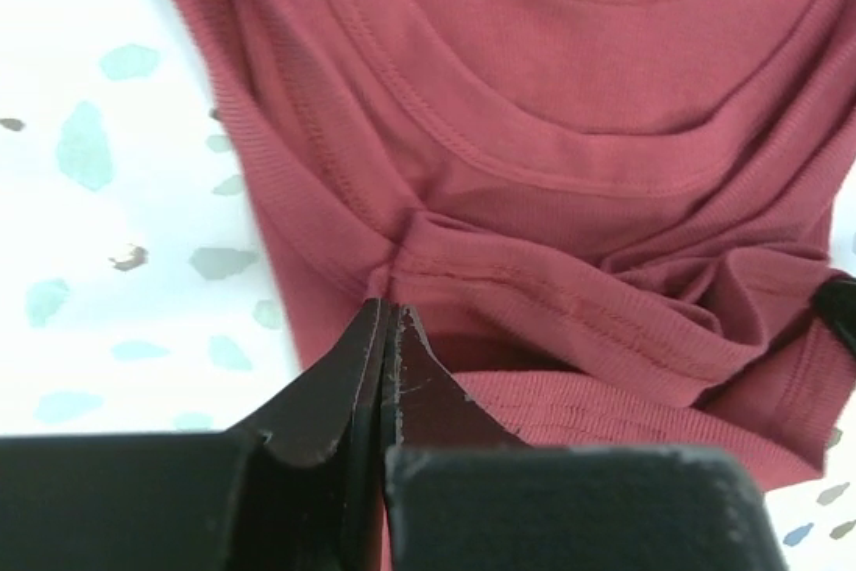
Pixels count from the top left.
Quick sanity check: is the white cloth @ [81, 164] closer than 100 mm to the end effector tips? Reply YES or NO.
YES
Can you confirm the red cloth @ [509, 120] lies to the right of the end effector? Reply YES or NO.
YES
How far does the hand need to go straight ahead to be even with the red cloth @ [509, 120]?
53 mm
